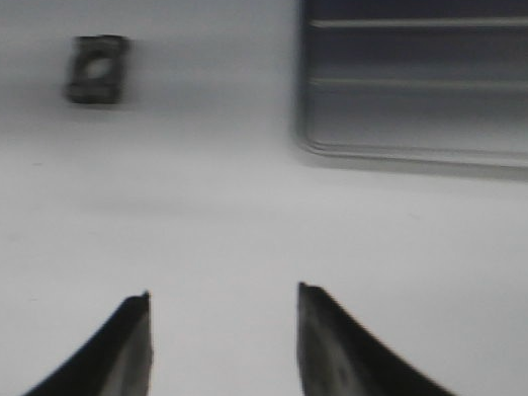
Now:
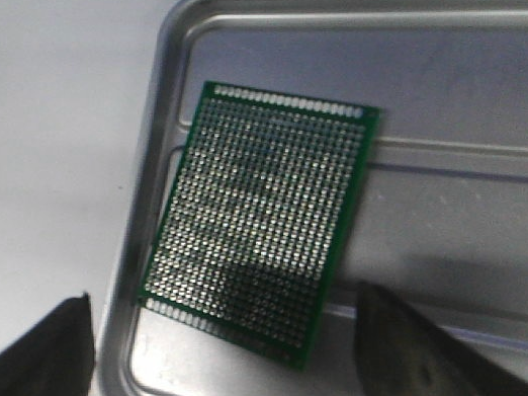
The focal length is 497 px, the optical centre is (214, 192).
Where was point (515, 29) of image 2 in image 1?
out of view
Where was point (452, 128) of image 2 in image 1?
[466, 19]
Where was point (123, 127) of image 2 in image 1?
[292, 31]
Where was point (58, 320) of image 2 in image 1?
on the gripper
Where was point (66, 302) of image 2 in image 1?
on the gripper
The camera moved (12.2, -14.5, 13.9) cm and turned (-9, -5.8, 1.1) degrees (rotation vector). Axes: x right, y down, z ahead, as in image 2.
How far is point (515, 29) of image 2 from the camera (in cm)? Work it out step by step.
Same point in image 1: out of view, so can't triangulate
Estimated depth: about 14.8 cm
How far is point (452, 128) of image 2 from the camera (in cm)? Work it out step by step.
Same point in image 1: (466, 19)
Lens distortion: small
Corrected for the turn = (466, 19) rotated by (9, 5.8, -1.1) degrees = (551, -95)
Disparity in y = -95 - 128 = -223 px
Pixels from centre = -95 - 192 = -287 px
Depth = (focal length * move down - pixels from centre * move ahead) / disparity = (497 * (-14.5) - (-287) * 13.9) / (-223) = (-7206.5 - (-3989.3)) / (-223) = -3217.2 / (-223) = 14.4 cm
